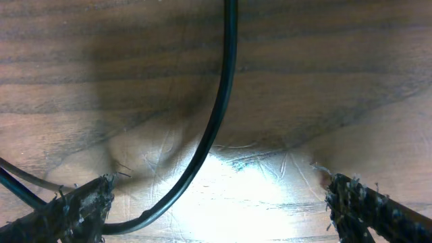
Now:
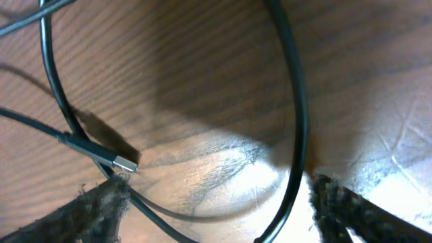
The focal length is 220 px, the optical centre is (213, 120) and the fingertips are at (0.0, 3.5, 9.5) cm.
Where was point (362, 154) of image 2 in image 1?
[231, 143]
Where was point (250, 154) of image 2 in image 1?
[129, 120]
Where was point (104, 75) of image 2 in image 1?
out of view
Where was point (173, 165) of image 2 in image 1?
[25, 116]
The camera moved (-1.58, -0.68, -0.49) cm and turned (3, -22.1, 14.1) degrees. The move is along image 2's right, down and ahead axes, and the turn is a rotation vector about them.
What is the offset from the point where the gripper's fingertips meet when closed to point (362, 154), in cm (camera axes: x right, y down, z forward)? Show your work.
Match in image 1: (231, 143)
Lens distortion: small
Corrected for the turn = (231, 143) rotated by (-3, 22.1, -14.1) degrees = (331, 141)
Disparity in x = 331 - 362 = -31 px
Pixels from centre = 331 - 213 = 118 px
Depth = (focal length * move right - pixels from centre * move ahead) / disparity = (220 * (-1.58) - 118 * (-0.49)) / (-31) = (-347.6 - (-57.82)) / (-31) = -289.78 / (-31) = 9.3 cm
Right of the camera = (x - centre x) * depth / focal length = (362 - 213) * 9.3 / 220 = 6.3 cm
Down from the camera = (y - centre y) * depth / focal length = (154 - 120) * 9.3 / 220 = 1.4 cm
Offset = (right, down, depth) - fingertips = (6.3, 1.4, 9.3) - (0.0, 3.5, 9.5) = (6.3, -2.1, -0.2) cm
If I closed now, would that point be between the fingertips? no
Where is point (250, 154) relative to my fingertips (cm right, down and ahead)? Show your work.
Match in image 1: (129, 120)
Lens distortion: small
Corrected for the turn = (129, 120) rotated by (-3, 22.1, -14.1) degrees = (220, 140)
Disparity in x = 220 - 250 = -30 px
Pixels from centre = 220 - 213 = 7 px
Depth = (focal length * move right - pixels from centre * move ahead) / disparity = (220 * (-1.58) - 7 * (-0.49)) / (-30) = (-347.6 - (-3.43)) / (-30) = -344.17 / (-30) = 11.5 cm
Right of the camera = (x - centre x) * depth / focal length = (250 - 213) * 11.5 / 220 = 1.9 cm
Down from the camera = (y - centre y) * depth / focal length = (154 - 120) * 11.5 / 220 = 1.8 cm
Offset = (right, down, depth) - fingertips = (1.9, 1.8, 11.5) - (0.0, 3.5, 9.5) = (1.9, -1.7, 2.0) cm
If I closed now, would that point be between the fingertips? no
